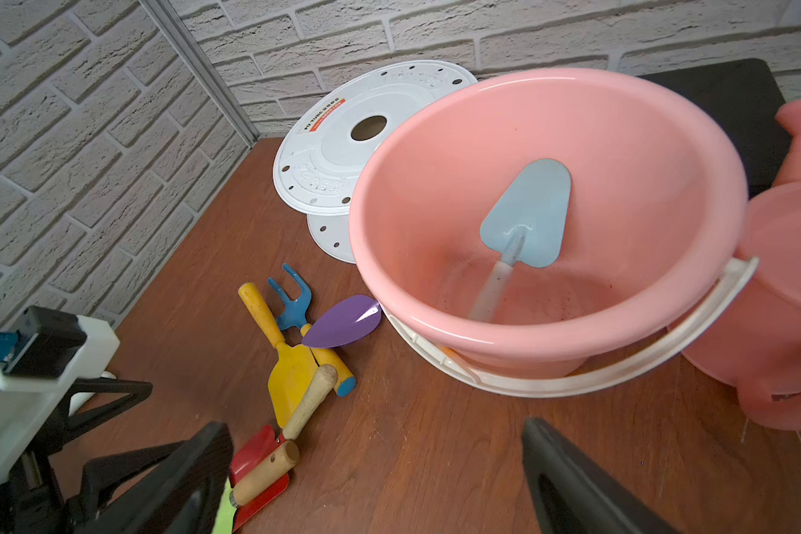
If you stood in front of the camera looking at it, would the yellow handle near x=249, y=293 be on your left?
no

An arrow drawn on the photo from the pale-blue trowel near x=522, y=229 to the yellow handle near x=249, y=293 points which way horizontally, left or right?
left

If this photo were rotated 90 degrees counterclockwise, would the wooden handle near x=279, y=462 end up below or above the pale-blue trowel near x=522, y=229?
below

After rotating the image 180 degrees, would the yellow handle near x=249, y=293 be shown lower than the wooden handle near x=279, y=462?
yes

